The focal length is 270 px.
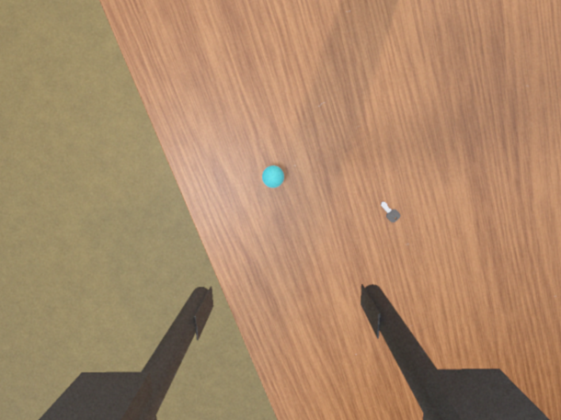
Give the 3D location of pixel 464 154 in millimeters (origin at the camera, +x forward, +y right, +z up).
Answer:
(441, 301, 90)

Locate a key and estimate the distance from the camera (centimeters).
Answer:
[391, 212], 45.7 centimeters

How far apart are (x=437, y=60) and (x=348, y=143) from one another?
0.585 ft

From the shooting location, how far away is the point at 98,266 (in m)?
1.38

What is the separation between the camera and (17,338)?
4.811 feet

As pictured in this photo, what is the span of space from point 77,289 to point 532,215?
70.93 inches

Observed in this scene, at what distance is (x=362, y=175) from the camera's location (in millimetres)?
447

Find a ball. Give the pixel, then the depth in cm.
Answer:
[272, 176], 41.2 cm

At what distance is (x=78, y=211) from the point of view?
1.32 m

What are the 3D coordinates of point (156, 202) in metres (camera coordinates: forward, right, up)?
(1.311, -0.596, 0.036)

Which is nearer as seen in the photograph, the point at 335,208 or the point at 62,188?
the point at 335,208

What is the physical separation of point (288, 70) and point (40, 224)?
1527mm

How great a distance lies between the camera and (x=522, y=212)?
0.46m

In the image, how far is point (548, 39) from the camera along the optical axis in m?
0.41

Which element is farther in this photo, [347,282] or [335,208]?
[347,282]

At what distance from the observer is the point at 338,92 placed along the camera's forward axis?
420 mm

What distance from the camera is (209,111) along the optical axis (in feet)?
1.39

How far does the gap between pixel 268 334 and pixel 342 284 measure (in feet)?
0.56
